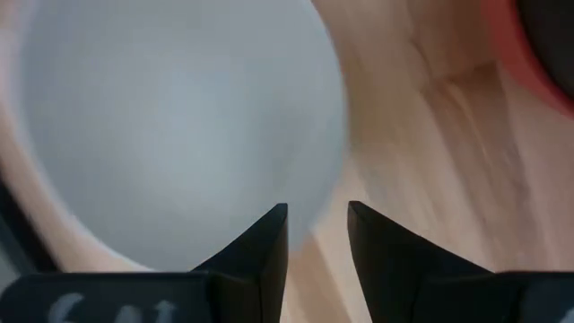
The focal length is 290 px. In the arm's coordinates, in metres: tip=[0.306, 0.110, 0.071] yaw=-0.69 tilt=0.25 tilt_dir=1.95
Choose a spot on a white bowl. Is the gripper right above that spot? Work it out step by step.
White bowl: at (176, 113)
Going straight down, the gripper lands at: (333, 167)
Gap right in the picture ~ -0.105 m
Gap up in the picture ~ 0.034 m
Picture right, in the arm's axes = (cos(yaw), sin(yaw)) = (cos(-0.69), sin(-0.69)) = (0.771, -0.637)
Picture up, in the arm's axes = (-sin(yaw), cos(yaw)) = (0.637, 0.771)
Move = gap right * picture right + gap up * picture up = -0.105 * (0.771, -0.637) + 0.034 * (0.637, 0.771) = (-0.059, 0.093) m
New position = tip + move = (0.306, 0.110) + (-0.059, 0.093) = (0.247, 0.203) m
Length of the move = sqrt((-0.059)**2 + 0.093**2) = 0.110 m
Lined up (within 0.02 m)? 0.110 >= 0.02, so no
